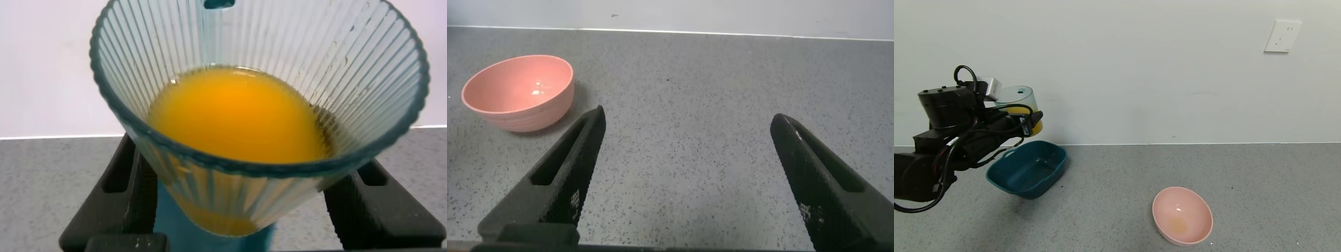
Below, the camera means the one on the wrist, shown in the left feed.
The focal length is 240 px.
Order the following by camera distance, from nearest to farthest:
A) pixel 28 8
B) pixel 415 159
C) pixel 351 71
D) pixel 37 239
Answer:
1. pixel 351 71
2. pixel 28 8
3. pixel 37 239
4. pixel 415 159

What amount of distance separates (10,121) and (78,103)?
0.161 metres

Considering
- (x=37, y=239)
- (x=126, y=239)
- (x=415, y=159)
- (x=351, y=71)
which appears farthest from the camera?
(x=415, y=159)

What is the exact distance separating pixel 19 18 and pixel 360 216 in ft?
1.368

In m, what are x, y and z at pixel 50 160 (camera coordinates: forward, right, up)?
(0.432, -0.326, -0.065)

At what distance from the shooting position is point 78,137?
1.523 ft

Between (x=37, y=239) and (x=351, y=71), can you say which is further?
(x=37, y=239)

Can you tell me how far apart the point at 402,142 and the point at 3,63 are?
0.671 meters

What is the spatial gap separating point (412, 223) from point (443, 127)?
0.518 metres

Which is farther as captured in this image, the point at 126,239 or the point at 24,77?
the point at 24,77

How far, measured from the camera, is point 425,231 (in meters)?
0.066

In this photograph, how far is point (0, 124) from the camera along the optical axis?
447 millimetres

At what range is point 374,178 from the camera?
8.2cm

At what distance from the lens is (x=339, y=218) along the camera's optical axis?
9.1 cm

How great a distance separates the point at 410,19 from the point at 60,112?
1.864 ft

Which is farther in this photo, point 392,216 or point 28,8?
point 28,8

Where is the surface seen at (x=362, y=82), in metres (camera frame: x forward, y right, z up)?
(0.091, 0.053, 0.017)

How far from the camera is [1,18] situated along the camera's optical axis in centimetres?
29.7

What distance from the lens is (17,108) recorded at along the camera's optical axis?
0.413 m

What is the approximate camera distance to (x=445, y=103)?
1.389ft

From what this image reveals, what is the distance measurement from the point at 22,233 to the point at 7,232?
1.04 inches

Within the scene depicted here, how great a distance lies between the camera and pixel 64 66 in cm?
35.2

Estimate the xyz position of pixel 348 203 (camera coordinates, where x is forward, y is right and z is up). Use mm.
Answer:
(84, 44, -27)
